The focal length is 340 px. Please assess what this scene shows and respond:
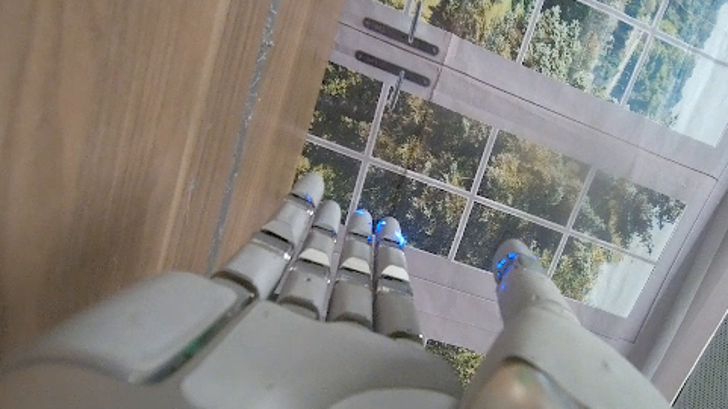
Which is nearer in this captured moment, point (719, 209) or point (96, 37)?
point (96, 37)

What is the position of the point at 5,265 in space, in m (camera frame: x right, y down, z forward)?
(-0.139, 0.023, 0.150)

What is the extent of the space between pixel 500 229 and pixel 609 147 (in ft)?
0.754

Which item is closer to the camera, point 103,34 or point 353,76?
point 103,34

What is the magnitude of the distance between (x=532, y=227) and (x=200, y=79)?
0.549m

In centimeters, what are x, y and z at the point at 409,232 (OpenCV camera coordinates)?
(8.3, 4.7, 59.9)

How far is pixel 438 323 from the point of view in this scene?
62.1 centimetres

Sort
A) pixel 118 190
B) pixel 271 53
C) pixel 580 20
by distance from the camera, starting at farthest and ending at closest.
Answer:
pixel 580 20
pixel 271 53
pixel 118 190

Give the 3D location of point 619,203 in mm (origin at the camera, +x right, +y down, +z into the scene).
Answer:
(471, -3, 572)

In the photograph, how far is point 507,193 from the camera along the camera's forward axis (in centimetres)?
58.2

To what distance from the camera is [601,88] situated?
548 mm

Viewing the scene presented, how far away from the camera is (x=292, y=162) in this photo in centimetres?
54.1

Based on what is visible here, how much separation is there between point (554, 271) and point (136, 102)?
0.647 metres

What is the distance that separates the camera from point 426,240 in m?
0.600

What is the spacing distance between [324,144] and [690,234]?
69.7cm

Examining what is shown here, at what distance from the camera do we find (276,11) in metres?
0.325

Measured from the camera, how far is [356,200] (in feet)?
1.957

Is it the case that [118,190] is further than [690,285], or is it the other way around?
[690,285]

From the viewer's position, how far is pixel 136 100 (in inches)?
7.62

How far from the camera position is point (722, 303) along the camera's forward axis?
21.89 inches

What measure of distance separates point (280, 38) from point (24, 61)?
0.786ft

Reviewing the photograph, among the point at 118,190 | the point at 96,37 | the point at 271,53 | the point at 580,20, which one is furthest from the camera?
the point at 580,20

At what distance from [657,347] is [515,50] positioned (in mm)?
605
